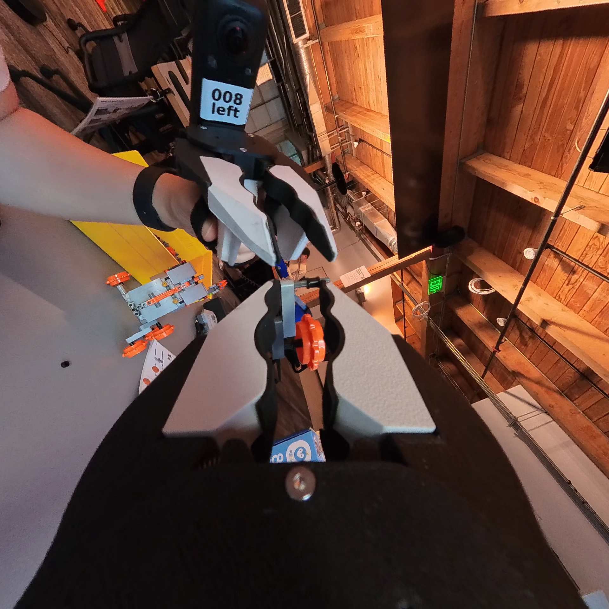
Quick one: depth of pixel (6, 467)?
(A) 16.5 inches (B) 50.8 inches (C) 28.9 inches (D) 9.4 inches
(D)
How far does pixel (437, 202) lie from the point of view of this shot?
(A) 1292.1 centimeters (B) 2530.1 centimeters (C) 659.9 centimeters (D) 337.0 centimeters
(D)
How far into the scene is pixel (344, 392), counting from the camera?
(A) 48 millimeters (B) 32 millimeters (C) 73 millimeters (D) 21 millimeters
(C)
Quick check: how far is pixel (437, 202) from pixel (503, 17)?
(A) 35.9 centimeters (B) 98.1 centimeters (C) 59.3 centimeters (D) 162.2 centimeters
(D)
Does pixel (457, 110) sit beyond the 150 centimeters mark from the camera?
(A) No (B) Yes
(B)
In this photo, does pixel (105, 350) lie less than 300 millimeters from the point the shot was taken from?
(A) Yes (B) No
(B)
